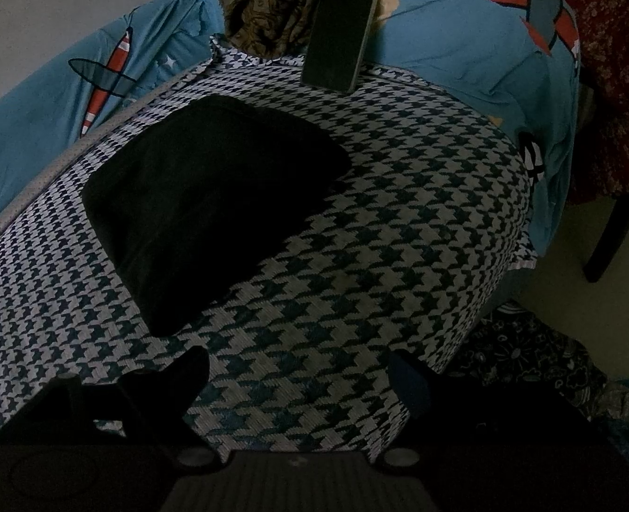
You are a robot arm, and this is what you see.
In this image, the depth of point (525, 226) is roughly 37.9 centimeters.
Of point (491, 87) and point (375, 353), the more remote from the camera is point (491, 87).
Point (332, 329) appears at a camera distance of 21.0 centimeters.
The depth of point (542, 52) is 24.4 centimeters.
